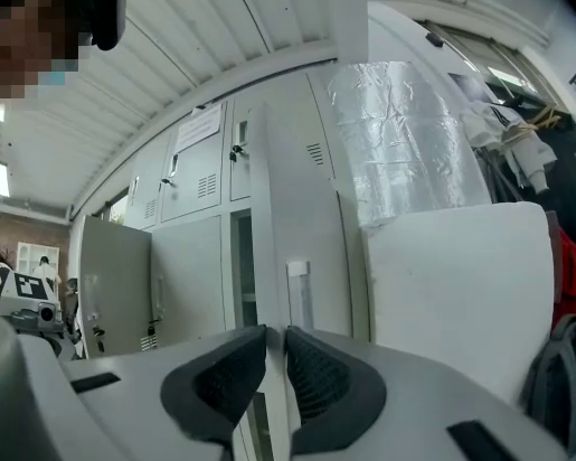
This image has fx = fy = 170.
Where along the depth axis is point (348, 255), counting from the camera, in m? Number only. 0.319
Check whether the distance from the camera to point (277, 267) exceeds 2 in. yes
